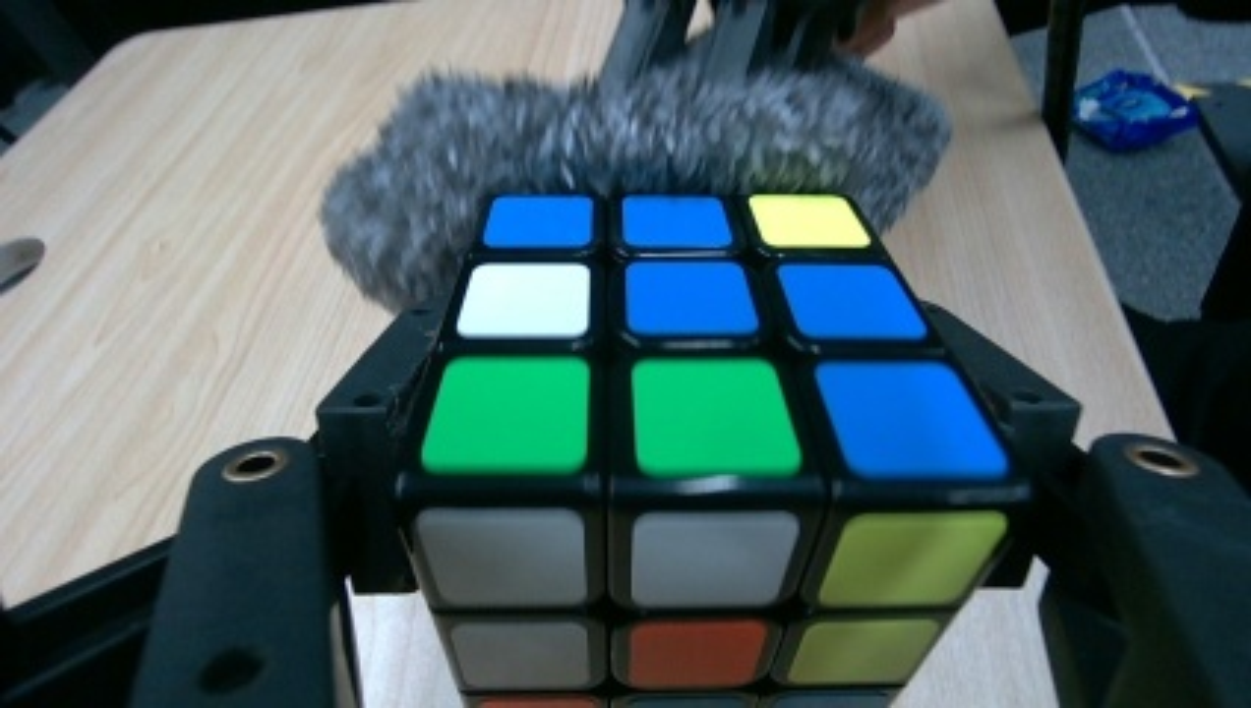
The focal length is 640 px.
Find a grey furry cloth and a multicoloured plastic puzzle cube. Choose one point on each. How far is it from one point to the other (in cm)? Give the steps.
Grey furry cloth: pixel (508, 125), depth ≈ 11.5 cm
Multicoloured plastic puzzle cube: pixel (724, 491), depth ≈ 6.1 cm
Offset in the image plane ≈ 6.2 cm
Depth offset = 11.5 − 6.1 = 5.4 cm
Distance = √(offset in the image plane² + depth offset²) = √(6.2² + 5.4²) = 8.2 cm
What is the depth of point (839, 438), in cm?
6.5
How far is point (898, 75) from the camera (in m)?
0.311
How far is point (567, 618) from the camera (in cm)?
7.2
